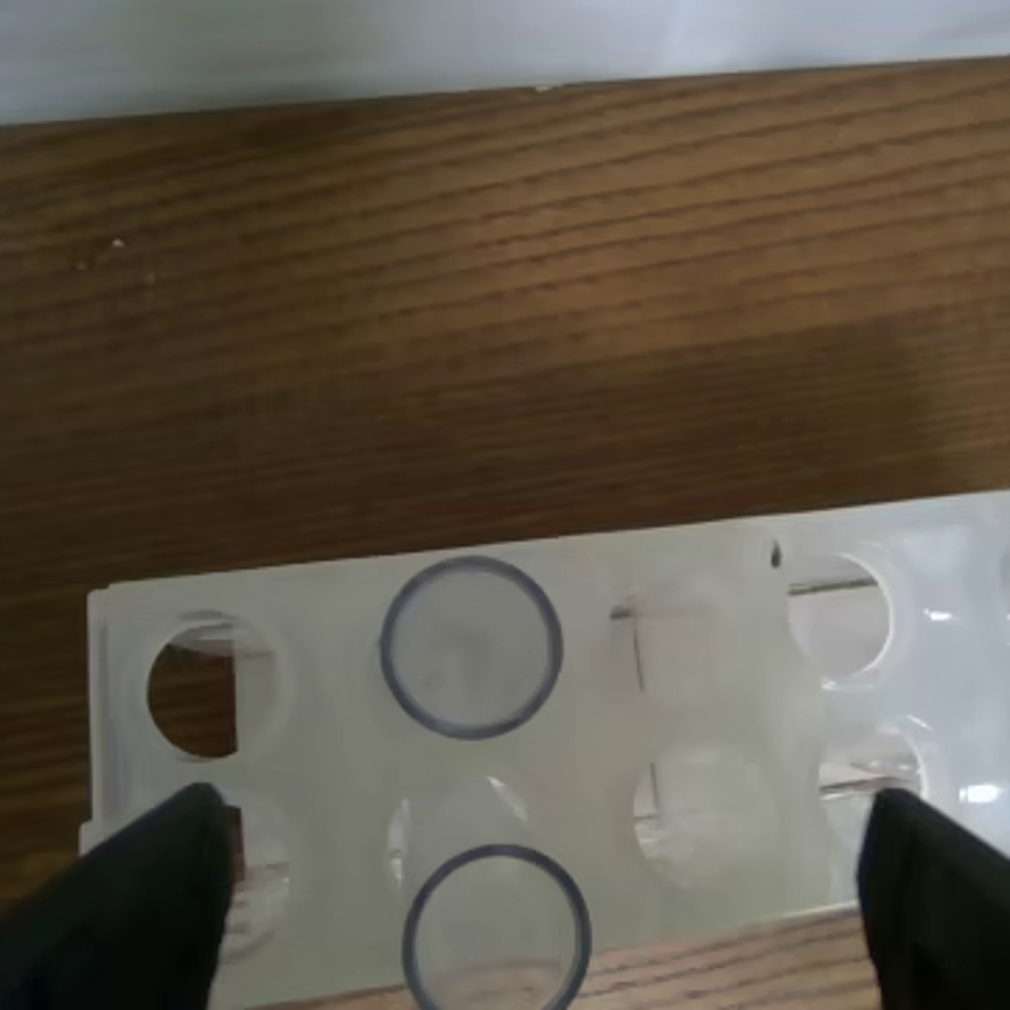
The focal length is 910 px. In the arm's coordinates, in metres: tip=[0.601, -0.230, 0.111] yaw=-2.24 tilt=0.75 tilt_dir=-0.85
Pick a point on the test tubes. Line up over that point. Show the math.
Test tubes: at (475, 643)
Spot straight below the gripper: (522, 826)
Gap right in the image ≈ -0.007 m
Gap up in the image ≈ 0.024 m
Image right, in the arm's axes = (cos(yaw), sin(yaw)) = (cos(-2.24), sin(-2.24)) = (-0.620, -0.784)
Image up, in the arm's axes = (-sin(yaw), cos(yaw)) = (0.784, -0.620)
Move = gap right * image right + gap up * image up = -0.007 * (-0.620, -0.784) + 0.024 * (0.784, -0.620) = (0.023, -0.009) m
New position = tip + move = (0.601, -0.230) + (0.023, -0.009) = (0.624, -0.239) m
Length of the move = sqrt(0.023^2 + (-0.009)^2) = 0.025 m
Lined up already (within 0.02 m)? 0.025 >= 0.02, so no
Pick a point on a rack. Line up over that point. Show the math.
Rack: at (714, 660)
Spot straight below the gripper: (522, 826)
Gap right in the image ≈ 0.025 m
Gap up in the image ≈ 0.023 m
Image right, in the arm's axes = (cos(yaw), sin(yaw)) = (cos(-2.24), sin(-2.24)) = (-0.620, -0.784)
Image up, in the arm's axes = (-sin(yaw), cos(yaw)) = (0.784, -0.620)
Move = gap right * image right + gap up * image up = 0.025 * (-0.620, -0.784) + 0.023 * (0.784, -0.620) = (0.003, -0.034) m
New position = tip + move = (0.601, -0.230) + (0.003, -0.034) = (0.604, -0.264) m
Length of the move = sqrt(0.003^2 + (-0.034)^2) = 0.034 m
Lined up already (within 0.02 m)? 0.034 >= 0.02, so no
